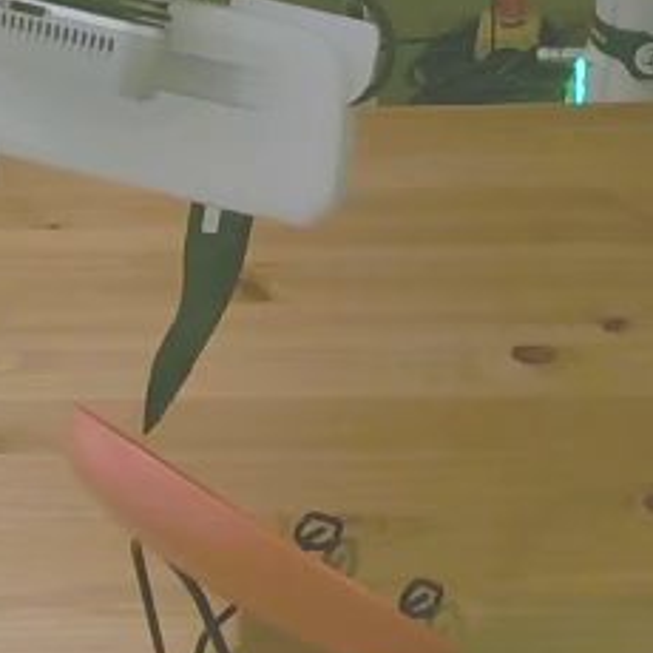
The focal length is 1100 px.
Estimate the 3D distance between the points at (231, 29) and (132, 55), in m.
0.040
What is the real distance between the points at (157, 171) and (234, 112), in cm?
3.7
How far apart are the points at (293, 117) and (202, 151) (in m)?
0.037
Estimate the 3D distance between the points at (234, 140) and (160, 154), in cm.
2.9
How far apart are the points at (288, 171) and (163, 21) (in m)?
0.070
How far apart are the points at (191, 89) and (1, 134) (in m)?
0.076
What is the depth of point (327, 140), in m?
0.399
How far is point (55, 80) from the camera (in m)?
0.404
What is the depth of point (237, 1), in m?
0.396
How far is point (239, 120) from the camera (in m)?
0.401
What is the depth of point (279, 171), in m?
0.402
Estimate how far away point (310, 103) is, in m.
0.397
